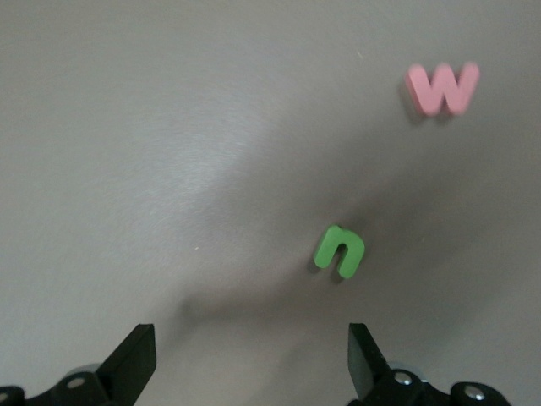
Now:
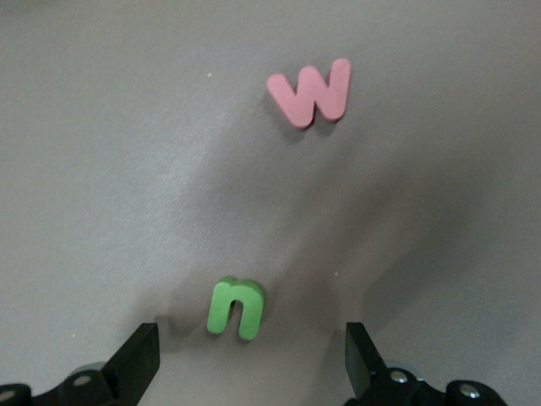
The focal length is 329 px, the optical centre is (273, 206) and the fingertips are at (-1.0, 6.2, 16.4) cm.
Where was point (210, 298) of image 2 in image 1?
[322, 236]
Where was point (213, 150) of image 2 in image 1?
[348, 118]
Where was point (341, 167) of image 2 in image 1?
[449, 153]
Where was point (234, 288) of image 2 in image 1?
[344, 233]
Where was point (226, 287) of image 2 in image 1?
[338, 231]
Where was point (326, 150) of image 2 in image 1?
[441, 137]
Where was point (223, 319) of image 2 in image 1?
[329, 257]
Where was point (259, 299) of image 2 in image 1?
[362, 246]
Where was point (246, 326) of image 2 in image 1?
[346, 266]
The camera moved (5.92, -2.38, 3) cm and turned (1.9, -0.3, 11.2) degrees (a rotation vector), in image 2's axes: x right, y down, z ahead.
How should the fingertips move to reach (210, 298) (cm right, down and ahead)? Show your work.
Same point in image 1: (322, 236)
Lens distortion: small
Corrected for the turn = (322, 236) rotated by (-1.9, 0.3, -11.2) degrees = (330, 237)
Shift in x = 330 - 210 = 120 px
Pixels from centre = 330 - 273 = 57 px
Depth = (focal length * move right - pixels from centre * move ahead) / shift = (329 * 5.92 - 57 * 3) / 120 = (1947.68 - 171) / 120 = 1776.68 / 120 = 14.8 cm
Right of the camera = (x - centre x) * depth / focal length = (210 - 273) * 14.8 / 329 = -2.8 cm
Down from the camera = (y - centre y) * depth / focal length = (298 - 206) * 14.8 / 329 = 4.1 cm
From the fingertips = (right, down, depth) - fingertips = (-2.8, 4.1, 14.8) - (-1.0, 6.2, 16.4) = (-1.8, -2.1, -1.6) cm
Between the fingers? no
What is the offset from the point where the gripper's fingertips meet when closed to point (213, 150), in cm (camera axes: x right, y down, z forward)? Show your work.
Same point in image 1: (348, 118)
Lens distortion: small
Corrected for the turn = (348, 118) rotated by (-1.9, 0.3, -11.2) degrees = (332, 117)
Shift in x = 332 - 213 = 119 px
Pixels from centre = 332 - 273 = 59 px
Depth = (focal length * move right - pixels from centre * move ahead) / shift = (329 * 5.92 - 59 * 3) / 119 = (1947.68 - 177) / 119 = 1770.68 / 119 = 14.9 cm
Right of the camera = (x - centre x) * depth / focal length = (213 - 273) * 14.9 / 329 = -2.7 cm
Down from the camera = (y - centre y) * depth / focal length = (150 - 206) * 14.9 / 329 = -2.5 cm
From the fingertips = (right, down, depth) - fingertips = (-2.7, -2.5, 14.9) - (-1.0, 6.2, 16.4) = (-1.7, -8.7, -1.5) cm
Between the fingers? no
